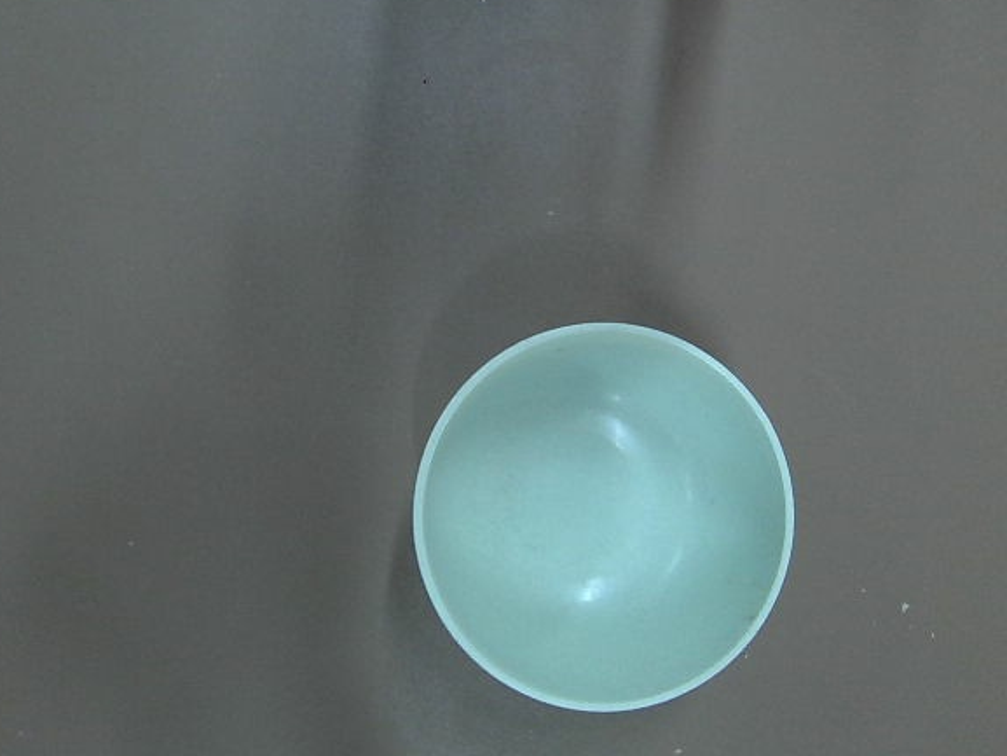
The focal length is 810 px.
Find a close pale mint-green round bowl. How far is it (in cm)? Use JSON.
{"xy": [606, 496], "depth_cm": 33.6}
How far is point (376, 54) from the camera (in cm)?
34.2
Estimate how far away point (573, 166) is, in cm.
34.6
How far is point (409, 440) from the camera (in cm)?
33.6
